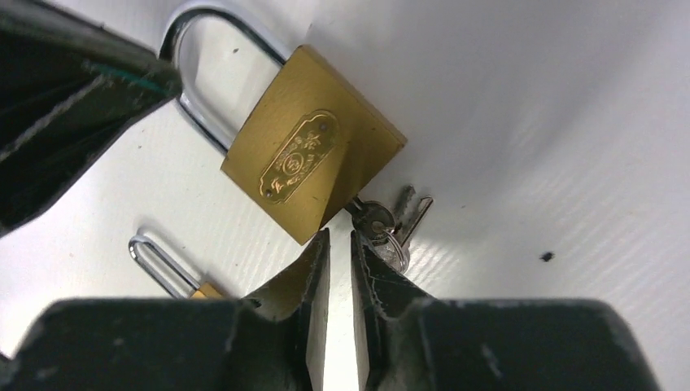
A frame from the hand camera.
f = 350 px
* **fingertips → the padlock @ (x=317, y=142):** 44mm
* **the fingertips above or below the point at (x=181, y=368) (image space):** above
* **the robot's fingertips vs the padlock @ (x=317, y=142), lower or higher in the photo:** lower
